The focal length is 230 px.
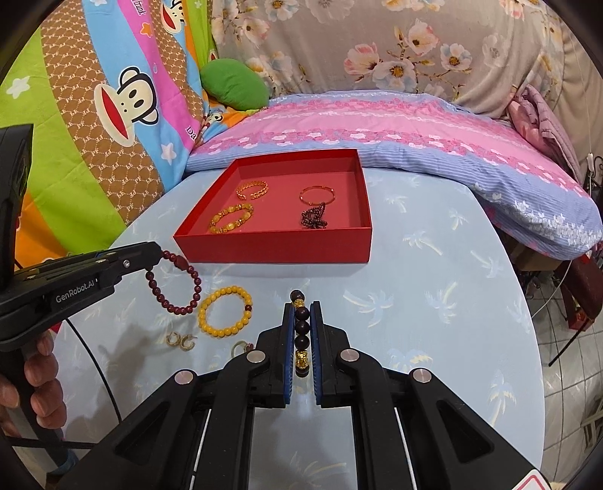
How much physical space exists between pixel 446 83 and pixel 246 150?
41.12 inches

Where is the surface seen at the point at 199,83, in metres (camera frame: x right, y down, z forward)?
(-0.381, -0.628, 0.631)

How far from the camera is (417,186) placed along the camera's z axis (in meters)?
0.362

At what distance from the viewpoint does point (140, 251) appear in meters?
0.138

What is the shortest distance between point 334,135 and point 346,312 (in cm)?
44.9

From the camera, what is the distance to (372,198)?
347 mm

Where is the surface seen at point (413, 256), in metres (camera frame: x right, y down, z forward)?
(0.131, 0.003, 0.253)

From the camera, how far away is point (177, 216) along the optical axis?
40.2cm

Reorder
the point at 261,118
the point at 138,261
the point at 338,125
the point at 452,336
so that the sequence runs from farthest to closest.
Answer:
1. the point at 261,118
2. the point at 338,125
3. the point at 452,336
4. the point at 138,261

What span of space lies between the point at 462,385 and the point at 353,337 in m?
0.114

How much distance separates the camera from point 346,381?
0.230 ft

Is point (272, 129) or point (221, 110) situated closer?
point (272, 129)

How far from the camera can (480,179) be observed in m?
0.348

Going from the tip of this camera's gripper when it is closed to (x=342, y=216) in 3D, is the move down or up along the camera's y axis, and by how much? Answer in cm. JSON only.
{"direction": "up", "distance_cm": 8.8}

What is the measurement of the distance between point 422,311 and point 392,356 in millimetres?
57

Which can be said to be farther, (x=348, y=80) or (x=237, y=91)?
(x=348, y=80)

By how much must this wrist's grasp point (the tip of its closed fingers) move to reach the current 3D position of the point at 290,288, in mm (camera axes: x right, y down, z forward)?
(-15, 1, 119)

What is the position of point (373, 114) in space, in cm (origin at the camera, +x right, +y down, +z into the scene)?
(23.6, -46.6, 65.7)

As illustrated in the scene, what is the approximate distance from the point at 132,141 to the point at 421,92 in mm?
1213

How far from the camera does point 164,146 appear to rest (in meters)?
0.463

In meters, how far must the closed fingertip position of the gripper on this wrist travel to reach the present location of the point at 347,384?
0.062

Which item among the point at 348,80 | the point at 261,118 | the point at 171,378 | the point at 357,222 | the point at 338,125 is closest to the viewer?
the point at 171,378

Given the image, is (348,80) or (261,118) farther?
(348,80)

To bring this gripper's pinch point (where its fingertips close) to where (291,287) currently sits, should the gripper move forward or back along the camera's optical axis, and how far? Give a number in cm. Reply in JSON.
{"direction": "forward", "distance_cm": 12.0}

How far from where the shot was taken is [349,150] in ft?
1.278

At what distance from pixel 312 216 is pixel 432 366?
0.244 m

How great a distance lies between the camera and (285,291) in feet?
0.810
